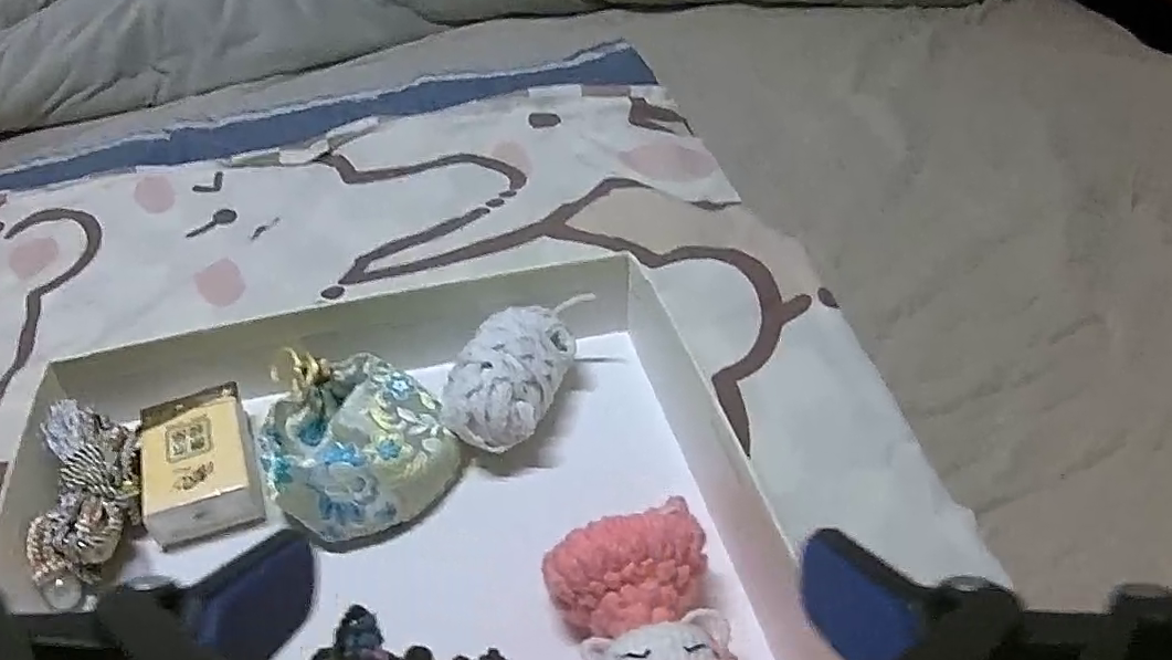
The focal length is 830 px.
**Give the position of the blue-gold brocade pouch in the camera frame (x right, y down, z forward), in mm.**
[-88, 54, 341]

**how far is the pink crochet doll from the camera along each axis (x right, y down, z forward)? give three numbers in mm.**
[27, 99, 264]

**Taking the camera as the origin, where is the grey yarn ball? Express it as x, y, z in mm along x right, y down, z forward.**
[-26, 18, 364]

